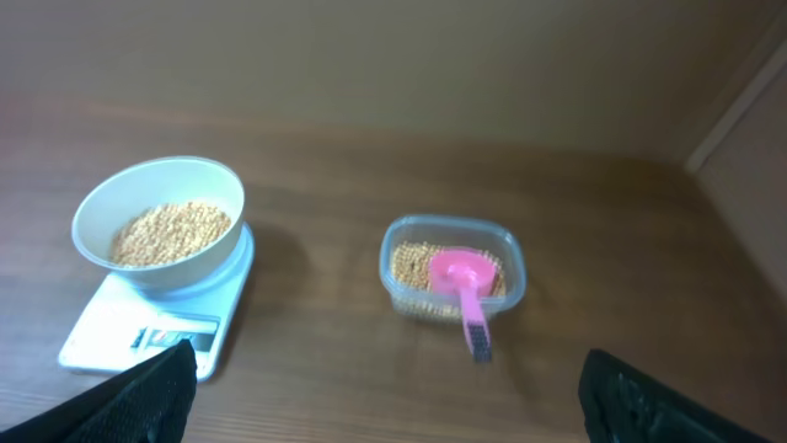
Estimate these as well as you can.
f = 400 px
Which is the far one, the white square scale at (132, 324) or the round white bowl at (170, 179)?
That would be the round white bowl.
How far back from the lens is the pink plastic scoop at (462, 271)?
47.4 cm from the camera.
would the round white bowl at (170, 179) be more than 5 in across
Yes.
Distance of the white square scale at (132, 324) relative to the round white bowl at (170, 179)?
My estimate is 17.4 cm.
